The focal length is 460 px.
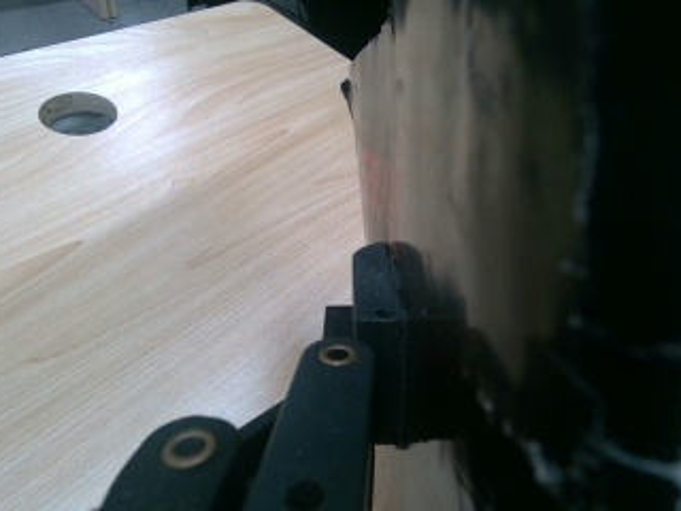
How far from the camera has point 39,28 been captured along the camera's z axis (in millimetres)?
1384

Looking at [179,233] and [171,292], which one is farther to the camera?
[179,233]

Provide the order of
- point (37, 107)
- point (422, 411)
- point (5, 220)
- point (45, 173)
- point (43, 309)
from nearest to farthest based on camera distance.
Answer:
point (422, 411) → point (43, 309) → point (5, 220) → point (45, 173) → point (37, 107)

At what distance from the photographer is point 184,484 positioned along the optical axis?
5.4 centimetres

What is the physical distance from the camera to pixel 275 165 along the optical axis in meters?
0.351

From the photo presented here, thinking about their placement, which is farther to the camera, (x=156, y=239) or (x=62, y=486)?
(x=156, y=239)

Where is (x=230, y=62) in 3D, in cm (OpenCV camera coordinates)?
(-9.8, -17.3, 41.7)

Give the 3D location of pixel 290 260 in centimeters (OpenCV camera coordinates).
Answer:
(-3.2, 0.3, 29.8)

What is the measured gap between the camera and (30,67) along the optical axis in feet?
1.163

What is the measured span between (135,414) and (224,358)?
49mm

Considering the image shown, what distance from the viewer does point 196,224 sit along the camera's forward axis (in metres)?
0.299

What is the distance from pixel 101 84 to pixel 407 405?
37.6cm

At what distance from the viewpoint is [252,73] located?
0.414 metres

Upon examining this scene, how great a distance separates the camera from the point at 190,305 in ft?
0.865

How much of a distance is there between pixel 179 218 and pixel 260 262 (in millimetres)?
61

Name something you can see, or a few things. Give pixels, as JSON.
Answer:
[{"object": "magazine", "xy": [496, 192]}]

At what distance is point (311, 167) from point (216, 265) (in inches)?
4.62

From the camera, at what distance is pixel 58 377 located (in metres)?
0.225
